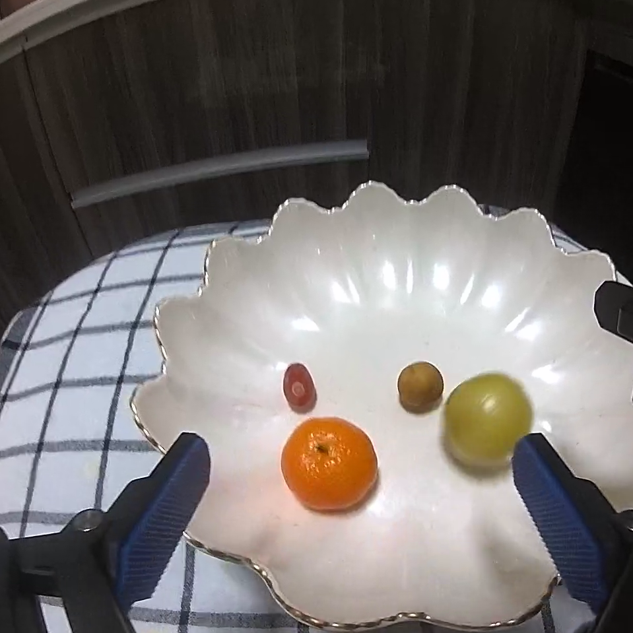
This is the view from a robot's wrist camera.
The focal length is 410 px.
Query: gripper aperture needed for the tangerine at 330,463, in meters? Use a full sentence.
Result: Measured across, the tangerine at 330,463 comes to 0.046 m.
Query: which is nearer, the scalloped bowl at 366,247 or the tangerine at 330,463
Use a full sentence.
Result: Comparing the scalloped bowl at 366,247 with the tangerine at 330,463, the nearer to the camera is the tangerine.
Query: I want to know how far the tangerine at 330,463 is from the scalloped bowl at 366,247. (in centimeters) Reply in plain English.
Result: Straight-line distance, the tangerine at 330,463 to the scalloped bowl at 366,247: 17.1 cm.
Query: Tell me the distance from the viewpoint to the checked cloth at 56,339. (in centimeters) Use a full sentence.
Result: From the lens, the checked cloth at 56,339 is about 27.7 cm away.
